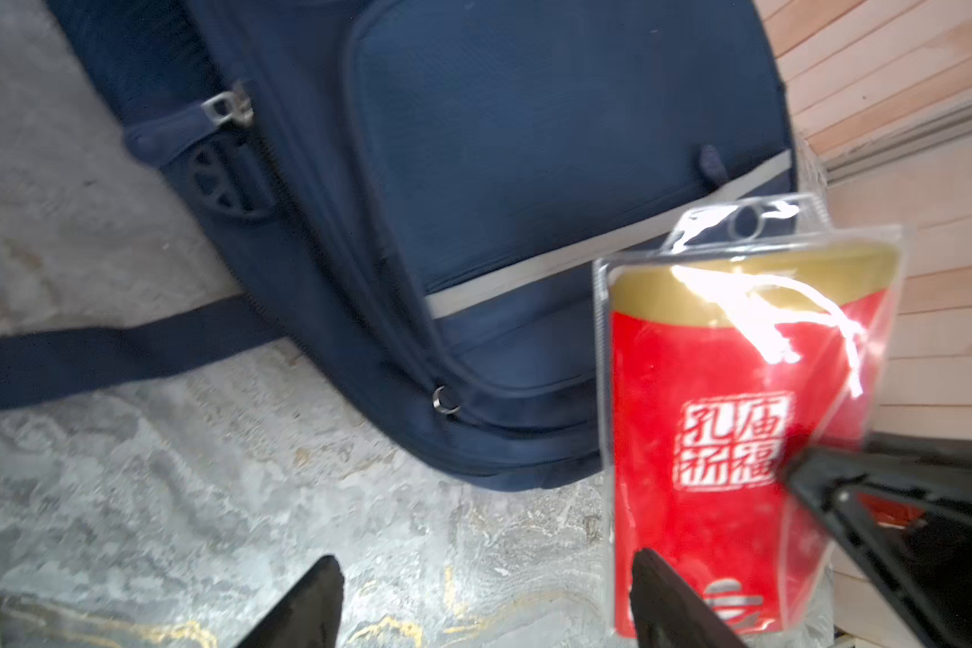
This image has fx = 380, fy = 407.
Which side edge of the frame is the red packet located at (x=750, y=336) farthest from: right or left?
left
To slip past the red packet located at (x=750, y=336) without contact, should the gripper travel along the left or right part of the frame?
left
